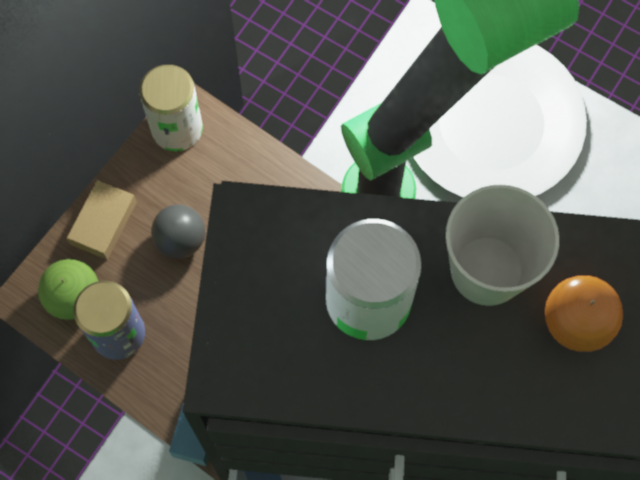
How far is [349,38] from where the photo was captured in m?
2.48

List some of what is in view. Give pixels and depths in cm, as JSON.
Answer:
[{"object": "can", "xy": [171, 107], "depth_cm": 145.3}, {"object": "box", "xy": [102, 219], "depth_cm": 150.8}]

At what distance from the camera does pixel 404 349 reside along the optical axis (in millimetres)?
1046

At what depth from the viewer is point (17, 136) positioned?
5.265 feet

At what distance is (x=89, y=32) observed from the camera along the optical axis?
1630mm

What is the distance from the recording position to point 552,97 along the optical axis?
1.58 meters

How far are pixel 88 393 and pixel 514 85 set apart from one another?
106.2 cm

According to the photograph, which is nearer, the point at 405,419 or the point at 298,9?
the point at 405,419

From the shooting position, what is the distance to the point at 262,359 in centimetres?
104.2

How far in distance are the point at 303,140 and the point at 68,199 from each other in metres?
0.65

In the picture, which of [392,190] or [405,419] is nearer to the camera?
[405,419]

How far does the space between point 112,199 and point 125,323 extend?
0.21m

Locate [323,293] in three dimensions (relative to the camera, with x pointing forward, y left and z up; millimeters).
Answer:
(1062, -3, -47)

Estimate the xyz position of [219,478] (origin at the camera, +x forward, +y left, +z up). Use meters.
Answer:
(1.434, 0.119, -0.281)

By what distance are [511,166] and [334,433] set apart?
0.63 meters

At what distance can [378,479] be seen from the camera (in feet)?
4.00

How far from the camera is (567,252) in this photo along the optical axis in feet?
3.52

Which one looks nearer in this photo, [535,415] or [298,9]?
[535,415]
